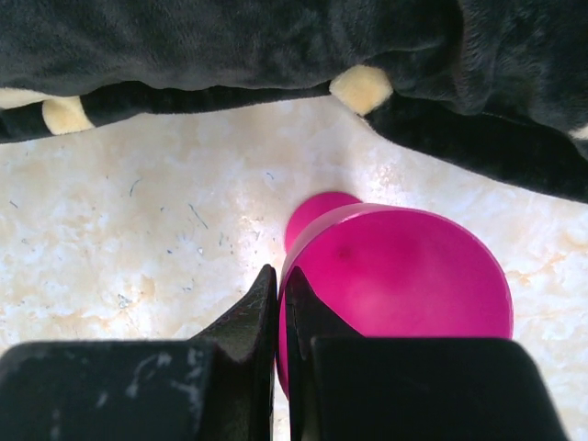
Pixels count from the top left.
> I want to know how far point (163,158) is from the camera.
about 278 mm
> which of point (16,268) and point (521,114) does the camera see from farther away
point (16,268)
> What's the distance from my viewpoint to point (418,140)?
about 254 mm
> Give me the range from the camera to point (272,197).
about 281 mm
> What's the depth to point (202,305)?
about 301 mm
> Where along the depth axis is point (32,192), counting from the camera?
about 288 mm
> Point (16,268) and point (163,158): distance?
about 162 mm
